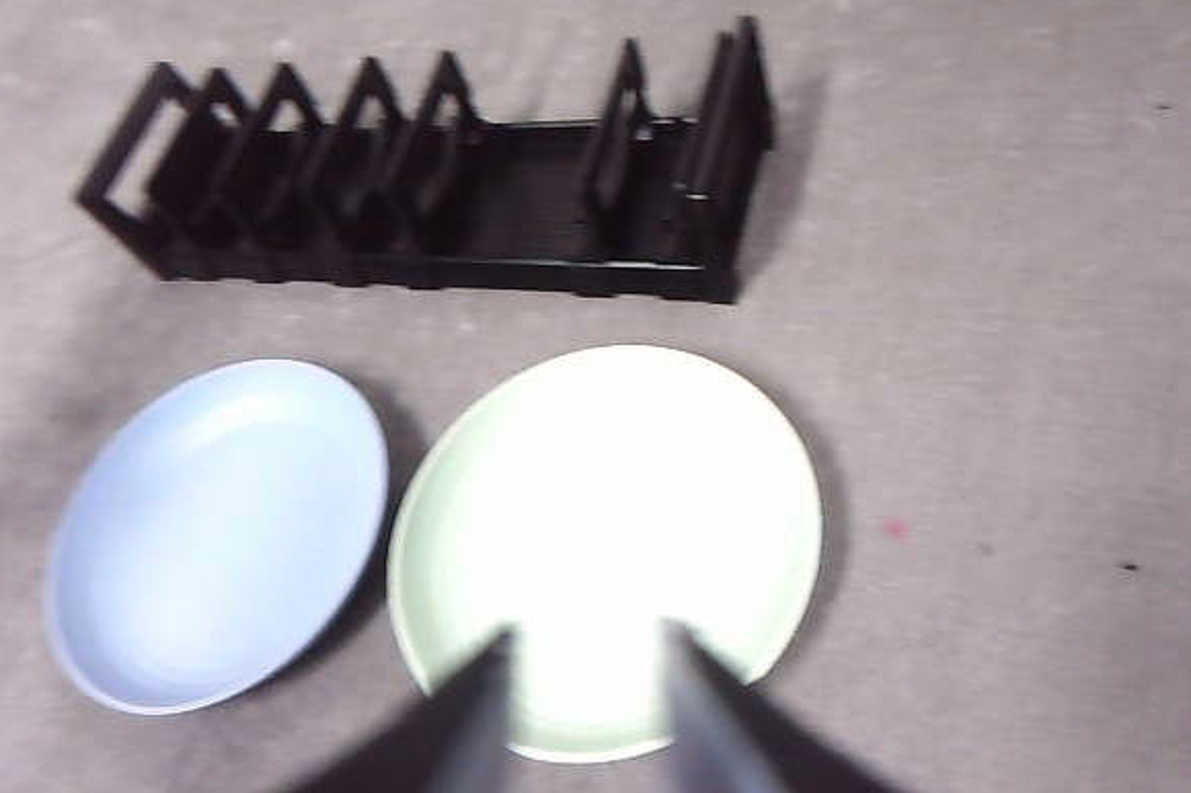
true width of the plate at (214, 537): 199mm.
